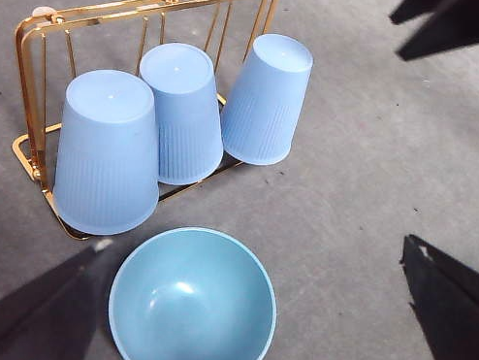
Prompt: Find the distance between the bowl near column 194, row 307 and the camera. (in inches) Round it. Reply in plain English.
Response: The range from the camera to the bowl near column 194, row 307 is 14 in.

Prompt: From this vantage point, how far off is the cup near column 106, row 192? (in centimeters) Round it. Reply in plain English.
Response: Along the camera's viewing axis, the cup near column 106, row 192 is 32 cm out.

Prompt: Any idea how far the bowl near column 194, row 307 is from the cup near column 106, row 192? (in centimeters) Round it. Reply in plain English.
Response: The distance separating the bowl near column 194, row 307 and the cup near column 106, row 192 is roughly 12 cm.

